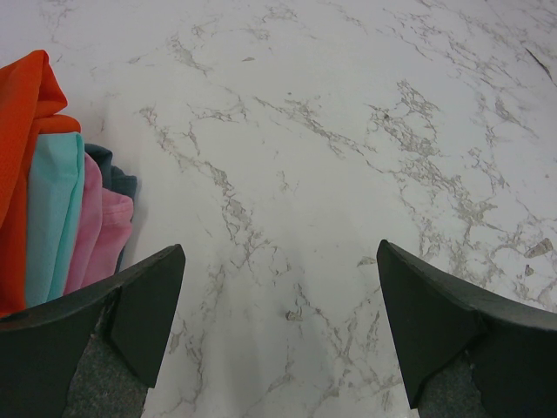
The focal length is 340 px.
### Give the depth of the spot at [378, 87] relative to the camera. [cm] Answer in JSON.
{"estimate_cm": 32.0}

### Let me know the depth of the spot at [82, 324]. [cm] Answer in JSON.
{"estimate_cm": 7.4}

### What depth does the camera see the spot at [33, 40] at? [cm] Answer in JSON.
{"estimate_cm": 33.8}

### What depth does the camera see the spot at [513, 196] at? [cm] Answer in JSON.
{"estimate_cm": 26.2}

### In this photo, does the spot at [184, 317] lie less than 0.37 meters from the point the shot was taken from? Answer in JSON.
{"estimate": true}

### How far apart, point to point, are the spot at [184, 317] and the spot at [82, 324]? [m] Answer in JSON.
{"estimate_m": 0.141}

